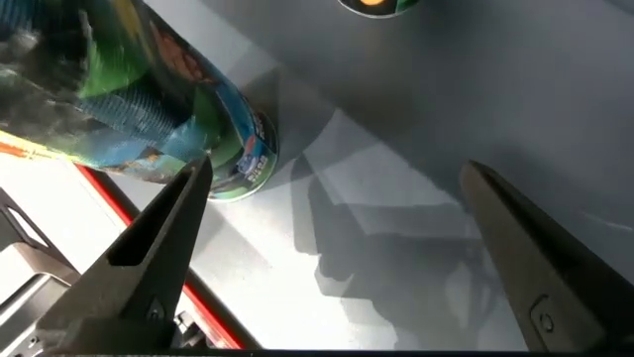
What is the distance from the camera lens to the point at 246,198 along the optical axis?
0.750 ft

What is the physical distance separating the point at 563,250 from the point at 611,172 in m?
0.169

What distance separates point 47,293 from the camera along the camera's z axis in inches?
14.60

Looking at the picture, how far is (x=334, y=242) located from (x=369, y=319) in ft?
0.169

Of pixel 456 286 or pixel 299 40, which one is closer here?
pixel 456 286

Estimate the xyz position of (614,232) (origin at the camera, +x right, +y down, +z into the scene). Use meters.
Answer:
(0.177, 0.033, 0.190)

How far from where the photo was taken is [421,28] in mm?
236

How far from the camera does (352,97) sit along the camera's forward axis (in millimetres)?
233

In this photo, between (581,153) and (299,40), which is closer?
(581,153)

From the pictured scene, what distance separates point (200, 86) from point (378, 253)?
0.144 m

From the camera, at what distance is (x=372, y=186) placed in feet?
0.711

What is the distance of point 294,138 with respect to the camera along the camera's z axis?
0.763ft

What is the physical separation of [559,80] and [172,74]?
9.29 inches

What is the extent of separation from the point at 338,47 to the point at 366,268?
6.29 inches

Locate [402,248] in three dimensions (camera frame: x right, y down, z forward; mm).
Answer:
(56, 45, 205)

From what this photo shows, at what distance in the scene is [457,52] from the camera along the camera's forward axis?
0.228 metres

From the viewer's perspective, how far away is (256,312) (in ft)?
0.692

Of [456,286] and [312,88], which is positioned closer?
[456,286]

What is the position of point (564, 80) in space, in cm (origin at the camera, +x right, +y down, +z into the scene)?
(16.5, -6.3, 21.2)

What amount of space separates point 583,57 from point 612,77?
0.021 meters

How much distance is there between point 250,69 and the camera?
24.6 centimetres
